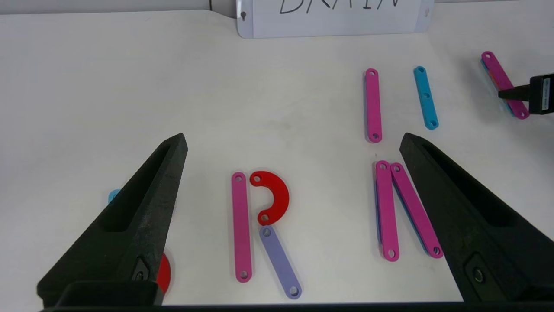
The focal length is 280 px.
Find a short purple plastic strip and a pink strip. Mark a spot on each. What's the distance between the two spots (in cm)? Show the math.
Short purple plastic strip: pixel (418, 216), depth ~ 36.2 cm
Pink strip: pixel (241, 224), depth ~ 33.2 cm
Difference in the image plane ~ 22.7 cm
Depth difference = 36.2 - 33.2 = 3.0 cm
Straight-line distance = sqrt(difference in the image plane**2 + depth difference**2) = sqrt(22.7**2 + 3.0**2) = 22.9 cm
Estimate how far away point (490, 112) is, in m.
0.461
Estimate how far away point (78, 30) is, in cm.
42.8
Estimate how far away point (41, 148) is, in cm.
34.6
